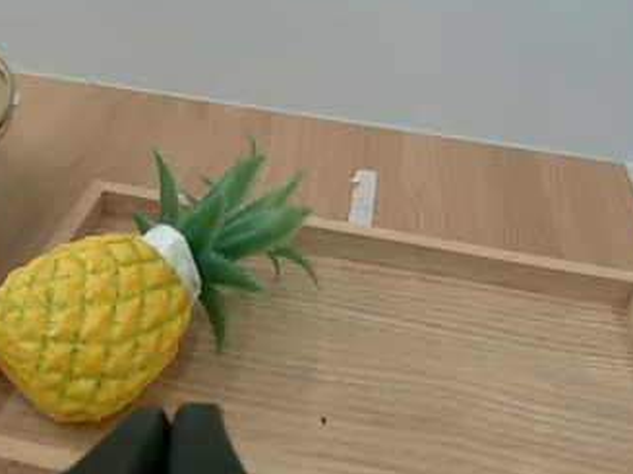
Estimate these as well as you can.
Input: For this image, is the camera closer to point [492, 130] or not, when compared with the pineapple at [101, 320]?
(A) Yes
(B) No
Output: (B)
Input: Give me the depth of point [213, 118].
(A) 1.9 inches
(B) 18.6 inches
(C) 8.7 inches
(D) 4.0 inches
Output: (B)
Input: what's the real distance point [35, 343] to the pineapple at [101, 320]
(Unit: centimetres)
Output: 2.1 centimetres
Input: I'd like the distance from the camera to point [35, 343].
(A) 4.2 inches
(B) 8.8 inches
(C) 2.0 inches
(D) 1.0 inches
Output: (B)
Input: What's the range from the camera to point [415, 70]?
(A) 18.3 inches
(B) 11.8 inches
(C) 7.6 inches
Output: (A)
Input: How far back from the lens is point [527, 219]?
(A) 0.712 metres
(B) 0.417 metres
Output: (B)
